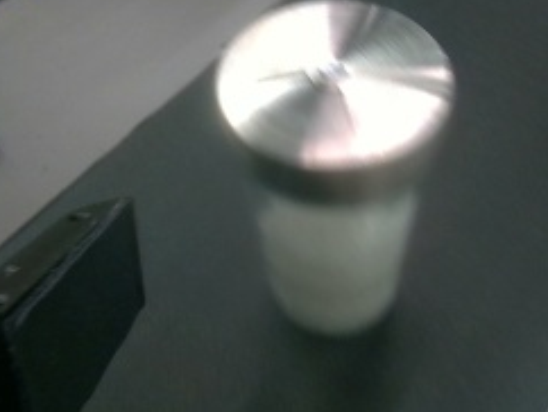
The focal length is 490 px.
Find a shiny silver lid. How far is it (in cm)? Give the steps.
Position in the image: (334, 75)
Edges: (218, 87), (454, 87)
Span in pixels = 454 - 218 = 236 px
Actual span ≈ 5.6 cm
Distance = focal length * actual span / span in pixels = 490 * 5.6 / 236 = 11.6 cm
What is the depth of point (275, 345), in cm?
16.6
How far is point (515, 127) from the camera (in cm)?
21.5
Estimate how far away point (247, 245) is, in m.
0.188
